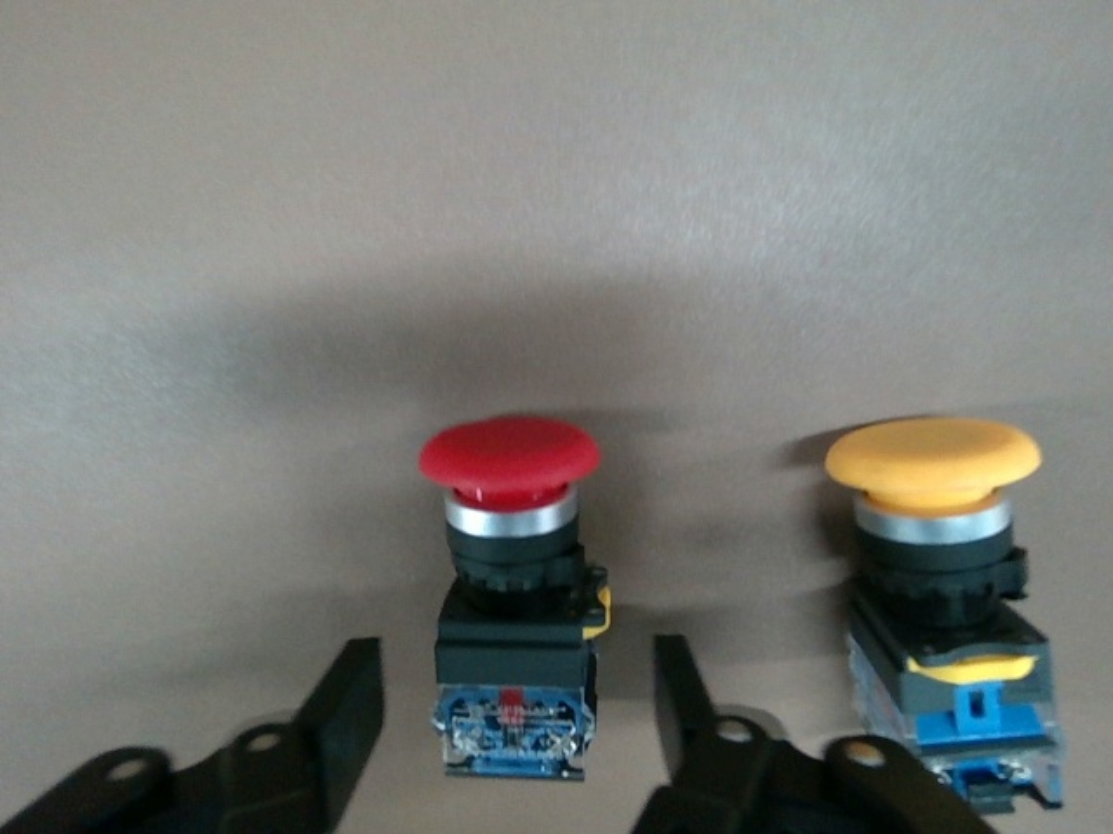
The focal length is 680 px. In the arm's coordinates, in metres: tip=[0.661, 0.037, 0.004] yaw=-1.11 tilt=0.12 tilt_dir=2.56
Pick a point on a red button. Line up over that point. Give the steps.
Red button: pixel (508, 591)
Going straight down, the gripper lands at: (516, 664)
Offset right in the picture ≈ 0.001 m
Offset up in the picture ≈ 0.025 m
Picture right, in the arm's axes = (cos(yaw), sin(yaw)) = (cos(-1.11), sin(-1.11)) = (0.445, -0.896)
Picture up, in the arm's axes = (-sin(yaw), cos(yaw)) = (0.896, 0.445)
Move = offset right × picture right + offset up × picture up = 0.001 × (0.445, -0.896) + 0.025 × (0.896, 0.445) = (0.023, 0.010) m
New position = tip + move = (0.661, 0.037) + (0.023, 0.010) = (0.684, 0.047) m
Distance to move = √(0.023² + 0.010²) = 0.025 m
Lined up before the move (within 0.02 m)? 0.025 ≥ 0.02, so no
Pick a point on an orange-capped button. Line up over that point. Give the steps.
Orange-capped button: pixel (939, 591)
Going straight down, the gripper lands at: (516, 664)
Offset right in the picture ≈ 0.089 m
Offset up in the picture ≈ 0.029 m
Picture right, in the arm's axes = (cos(yaw), sin(yaw)) = (cos(-1.11), sin(-1.11)) = (0.445, -0.896)
Picture up, in the arm's axes = (-sin(yaw), cos(yaw)) = (0.896, 0.445)
Move = offset right × picture right + offset up × picture up = 0.089 × (0.445, -0.896) + 0.029 × (0.896, 0.445) = (0.066, -0.067) m
New position = tip + move = (0.661, 0.037) + (0.066, -0.067) = (0.727, -0.030) m
Distance to move = √(0.066² + (-0.067)²) = 0.094 m
Lined up before the move (within 0.02 m)? 0.094 ≥ 0.02, so no
